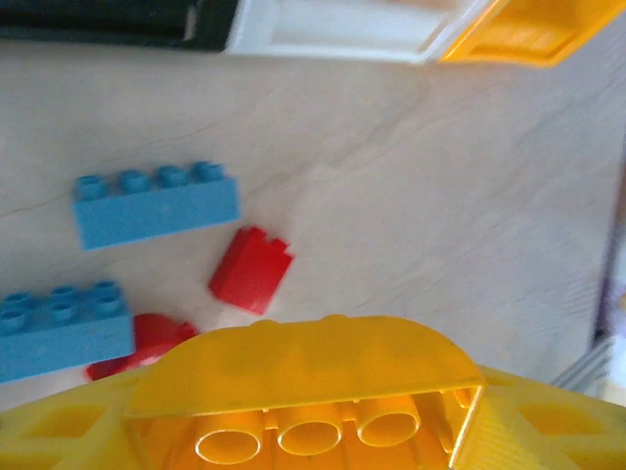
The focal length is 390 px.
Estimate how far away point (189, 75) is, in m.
0.175
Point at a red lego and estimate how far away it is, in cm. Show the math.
Location: (255, 263)
Opposite edges: (233, 304), (268, 240)
Apparent span = √((268 - 233)² + (304 - 240)²) = 73 px
Actual span ≈ 3.9 cm
Depth = focal length × actual span / apparent span = 390 × 3.9 / 73 = 20.8 cm
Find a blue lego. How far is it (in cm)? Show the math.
Location: (135, 210)
Opposite edges: (76, 215), (236, 185)
Apparent span = √((236 - 76)² + (215 - 185)²) = 163 px
Actual span ≈ 6.3 cm
Depth = focal length × actual span / apparent span = 390 × 6.3 / 163 = 15.1 cm
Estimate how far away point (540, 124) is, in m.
0.331
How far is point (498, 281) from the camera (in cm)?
36.4
